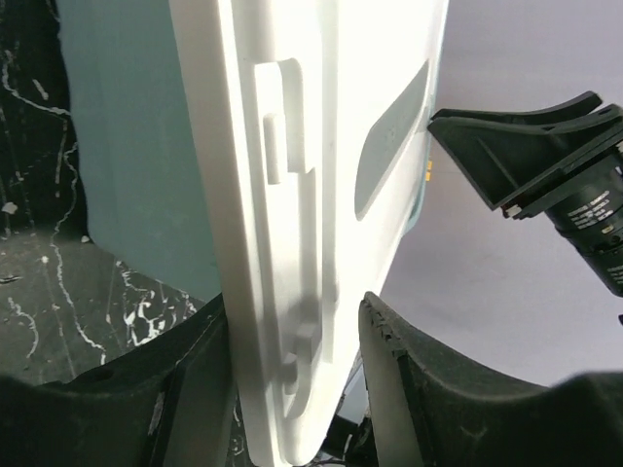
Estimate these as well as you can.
Prompt: I want to know how far the spot at x=97, y=21 is from the spot at x=303, y=437. In meters, please. Answer in JSON.
Response: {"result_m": 0.207}

Prompt: What distance separates the spot at x=303, y=437 from the camera (meters)? Answer in JSON.
Response: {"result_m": 0.148}

Prompt: Estimate the camera's range to the spot at x=424, y=312. In meters, please. Answer in JSON.
Response: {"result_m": 0.846}

